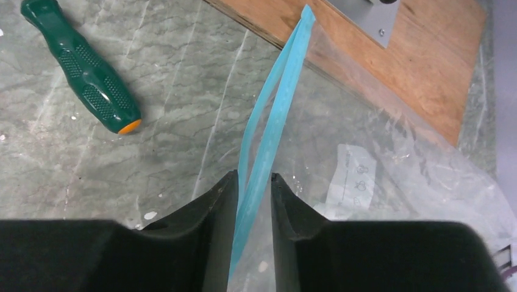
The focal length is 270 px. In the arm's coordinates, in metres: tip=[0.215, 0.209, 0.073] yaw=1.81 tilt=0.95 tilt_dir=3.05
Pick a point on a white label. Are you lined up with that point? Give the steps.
White label: at (352, 184)
Going straight down, the gripper lands at: (220, 169)
Offset right in the image ≈ 0.144 m
Offset up in the image ≈ -0.021 m
Image right, in the arm's axes = (cos(yaw), sin(yaw)) = (cos(1.81), sin(1.81)) = (-0.237, 0.972)
Image up, in the arm's axes = (-sin(yaw), cos(yaw)) = (-0.972, -0.237)
Move = offset right · image right + offset up · image up = 0.144 · (-0.237, 0.972) + (-0.021) · (-0.972, -0.237) = (-0.014, 0.145) m
New position = tip + move = (0.215, 0.209) + (-0.014, 0.145) = (0.201, 0.354) m
Distance to move = √((-0.014)² + 0.145²) = 0.146 m
Lined up (within 0.02 m)? 0.146 ≥ 0.02, so no
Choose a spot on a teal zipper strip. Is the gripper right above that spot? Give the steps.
Teal zipper strip: at (304, 30)
Going straight down, the gripper lands at: (220, 169)
Offset right in the image ≈ 0.065 m
Offset up in the image ≈ 0.115 m
Image right, in the arm's axes = (cos(yaw), sin(yaw)) = (cos(1.81), sin(1.81)) = (-0.237, 0.972)
Image up, in the arm's axes = (-sin(yaw), cos(yaw)) = (-0.972, -0.237)
Move = offset right · image right + offset up · image up = 0.065 · (-0.237, 0.972) + 0.115 · (-0.972, -0.237) = (-0.127, 0.036) m
New position = tip + move = (0.215, 0.209) + (-0.127, 0.036) = (0.088, 0.245) m
Distance to move = √((-0.127)² + 0.036²) = 0.132 m
Lined up (within 0.02 m)? 0.132 ≥ 0.02, so no
